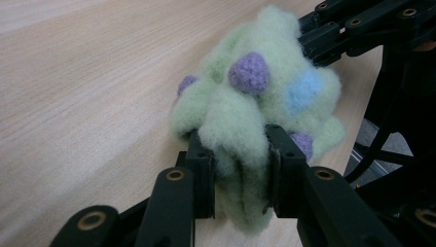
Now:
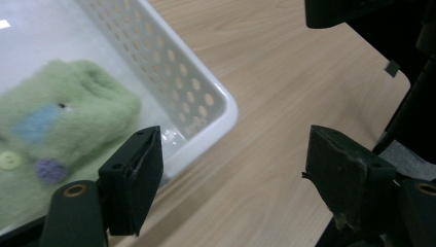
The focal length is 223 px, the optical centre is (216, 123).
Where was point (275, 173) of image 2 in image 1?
hidden
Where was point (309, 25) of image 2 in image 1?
moved
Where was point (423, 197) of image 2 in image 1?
on the gripper
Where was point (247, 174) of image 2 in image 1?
hidden
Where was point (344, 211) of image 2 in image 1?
on the gripper
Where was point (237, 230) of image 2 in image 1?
out of view
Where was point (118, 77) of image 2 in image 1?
out of view
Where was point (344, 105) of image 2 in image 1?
hidden
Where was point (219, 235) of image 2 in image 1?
out of view
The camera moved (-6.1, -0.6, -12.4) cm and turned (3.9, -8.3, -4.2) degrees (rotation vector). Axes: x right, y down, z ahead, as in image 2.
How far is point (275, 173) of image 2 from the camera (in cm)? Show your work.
In image 1: hidden, so can't triangulate
Estimated depth ≈ 22.5 cm
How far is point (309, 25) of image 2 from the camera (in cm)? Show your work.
In image 1: it moved, so can't triangulate
Estimated depth ≈ 11.8 cm
